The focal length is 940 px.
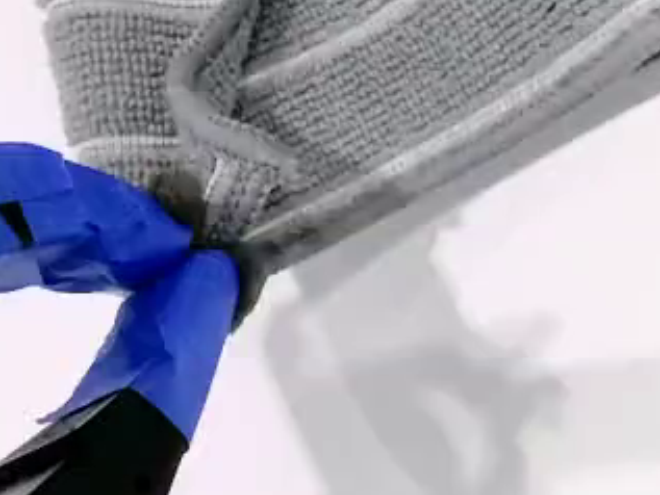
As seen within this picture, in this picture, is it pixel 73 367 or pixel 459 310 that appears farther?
pixel 73 367

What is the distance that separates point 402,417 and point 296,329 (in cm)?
3.0

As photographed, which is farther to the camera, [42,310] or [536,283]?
[42,310]

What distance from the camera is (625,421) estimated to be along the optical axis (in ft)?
0.595

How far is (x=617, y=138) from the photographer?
6.57 inches

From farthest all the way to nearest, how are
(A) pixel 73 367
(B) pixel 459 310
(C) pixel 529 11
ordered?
1. (A) pixel 73 367
2. (B) pixel 459 310
3. (C) pixel 529 11

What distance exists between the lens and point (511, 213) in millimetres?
181

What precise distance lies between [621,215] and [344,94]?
0.055m

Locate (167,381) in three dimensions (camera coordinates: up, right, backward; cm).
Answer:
(-1.6, -1.9, -11.3)

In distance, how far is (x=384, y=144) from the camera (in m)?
0.158

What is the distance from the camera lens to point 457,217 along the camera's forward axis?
0.187 meters

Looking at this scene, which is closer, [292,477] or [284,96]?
[284,96]

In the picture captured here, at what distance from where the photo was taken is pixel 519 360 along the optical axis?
0.618 ft

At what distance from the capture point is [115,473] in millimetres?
98

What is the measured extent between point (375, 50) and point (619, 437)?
0.087 meters

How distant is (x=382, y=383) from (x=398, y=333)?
1.3 cm

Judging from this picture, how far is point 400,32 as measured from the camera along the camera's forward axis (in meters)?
0.154

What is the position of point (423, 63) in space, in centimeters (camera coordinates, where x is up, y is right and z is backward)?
(3.0, 1.5, -15.4)

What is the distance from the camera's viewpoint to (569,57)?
0.144m

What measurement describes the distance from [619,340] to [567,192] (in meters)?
0.029

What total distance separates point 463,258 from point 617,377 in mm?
35

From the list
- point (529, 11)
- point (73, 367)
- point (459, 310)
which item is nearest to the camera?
point (529, 11)

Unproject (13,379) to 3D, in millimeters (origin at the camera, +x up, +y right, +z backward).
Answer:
(-37, -88, -264)
